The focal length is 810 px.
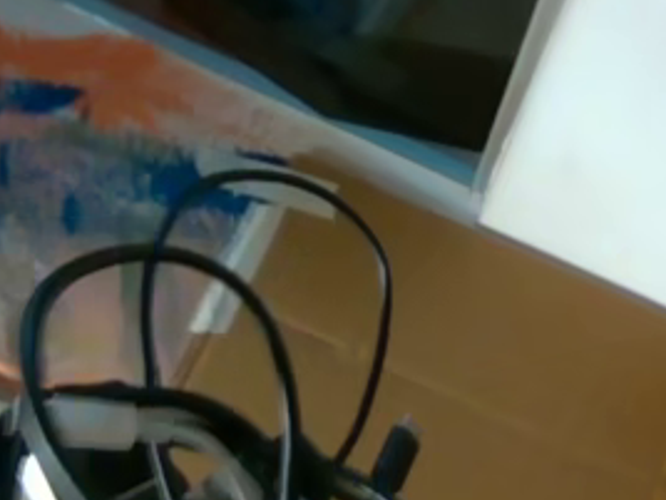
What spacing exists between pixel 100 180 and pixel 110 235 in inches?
3.02

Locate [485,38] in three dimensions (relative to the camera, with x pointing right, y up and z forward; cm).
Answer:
(15.9, 21.7, 82.9)

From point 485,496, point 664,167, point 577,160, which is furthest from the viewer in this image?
point 485,496

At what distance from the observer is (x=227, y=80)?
1148mm

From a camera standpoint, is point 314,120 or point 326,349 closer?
point 326,349

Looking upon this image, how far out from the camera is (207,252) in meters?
1.067

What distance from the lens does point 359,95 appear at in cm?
109.8

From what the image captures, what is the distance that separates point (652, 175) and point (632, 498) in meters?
0.418

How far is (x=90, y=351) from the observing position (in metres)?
1.032

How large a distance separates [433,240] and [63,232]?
46.7cm

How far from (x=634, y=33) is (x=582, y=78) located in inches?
3.41

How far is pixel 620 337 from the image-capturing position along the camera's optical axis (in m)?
1.008

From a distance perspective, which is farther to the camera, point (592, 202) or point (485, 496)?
point (485, 496)

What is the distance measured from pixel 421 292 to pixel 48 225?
47.5 centimetres

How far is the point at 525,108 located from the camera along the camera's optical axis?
79.5 cm

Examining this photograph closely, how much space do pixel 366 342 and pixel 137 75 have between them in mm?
477

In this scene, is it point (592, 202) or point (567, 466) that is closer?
point (592, 202)

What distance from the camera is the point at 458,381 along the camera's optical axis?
3.271ft

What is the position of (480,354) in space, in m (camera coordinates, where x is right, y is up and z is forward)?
(0.189, -0.133, 1.008)

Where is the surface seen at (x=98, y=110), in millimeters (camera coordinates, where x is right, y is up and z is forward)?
(-301, 181, 1135)

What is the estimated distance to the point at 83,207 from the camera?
1090 millimetres

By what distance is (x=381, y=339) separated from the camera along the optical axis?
1.019 metres

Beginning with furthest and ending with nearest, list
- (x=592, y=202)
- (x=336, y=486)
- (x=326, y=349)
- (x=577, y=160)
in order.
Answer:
(x=326, y=349) > (x=592, y=202) > (x=577, y=160) > (x=336, y=486)
